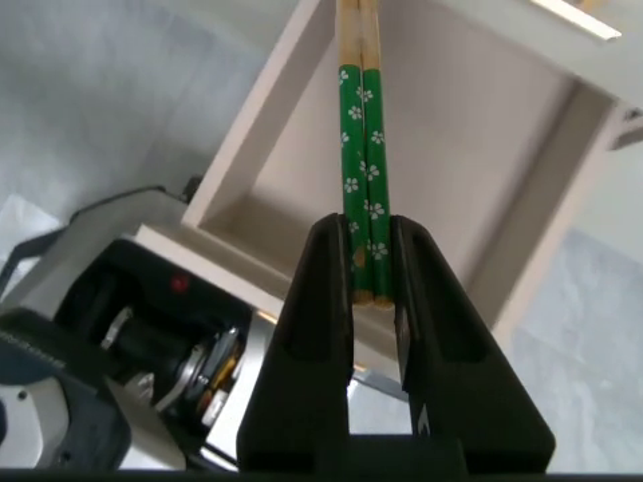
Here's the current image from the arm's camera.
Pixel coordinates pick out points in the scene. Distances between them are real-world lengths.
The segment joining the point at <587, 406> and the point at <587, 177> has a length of 78 cm.
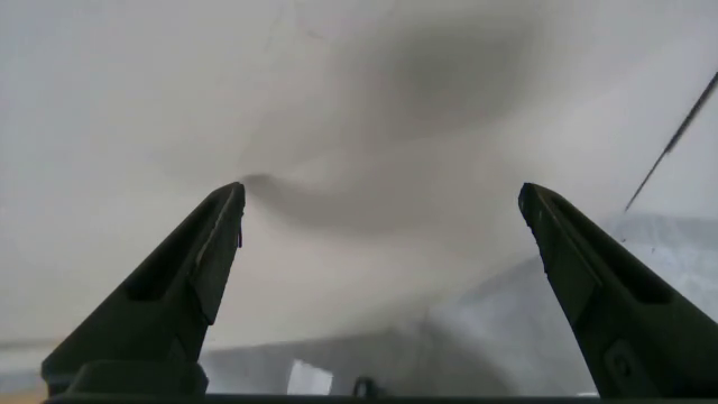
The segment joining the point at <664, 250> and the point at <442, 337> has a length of 38 cm.
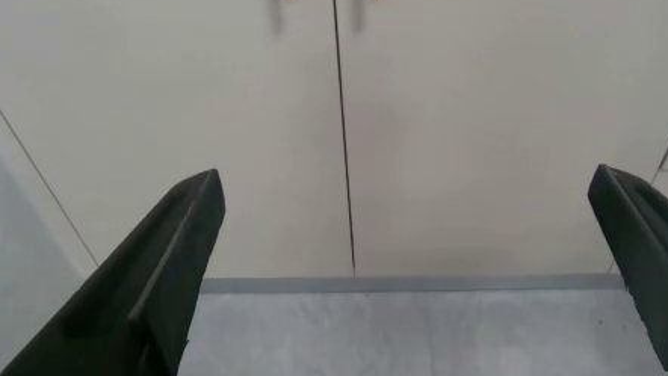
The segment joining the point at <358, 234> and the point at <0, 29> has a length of 49 cm.
